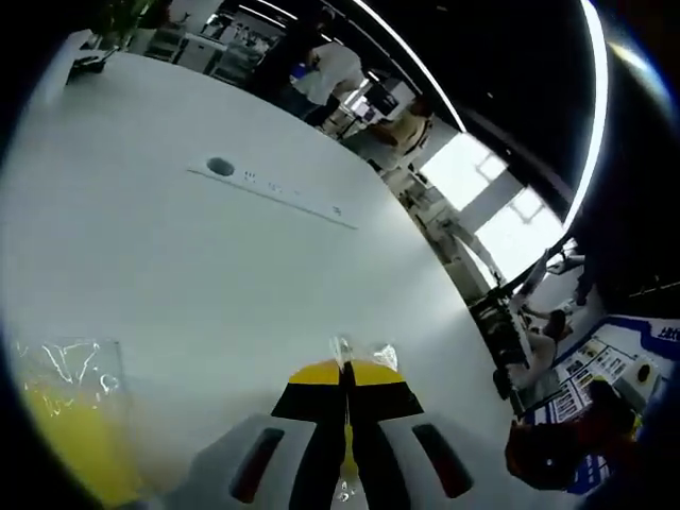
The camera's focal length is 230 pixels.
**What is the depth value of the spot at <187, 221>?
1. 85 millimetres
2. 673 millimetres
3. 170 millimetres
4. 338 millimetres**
3.

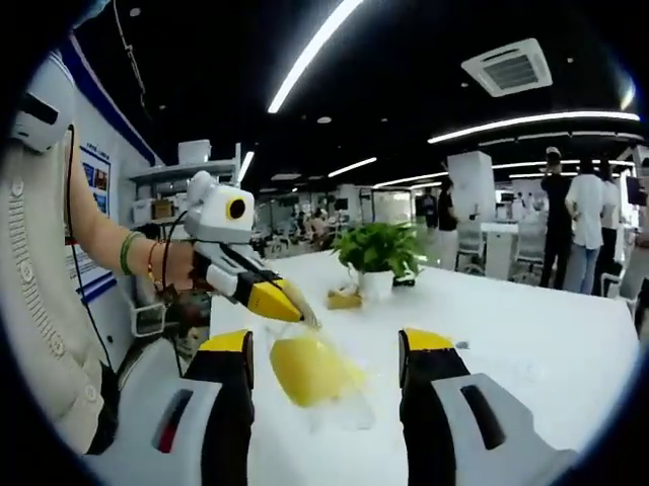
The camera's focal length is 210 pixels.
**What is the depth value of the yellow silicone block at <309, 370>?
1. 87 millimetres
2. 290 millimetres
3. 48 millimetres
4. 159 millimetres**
4.

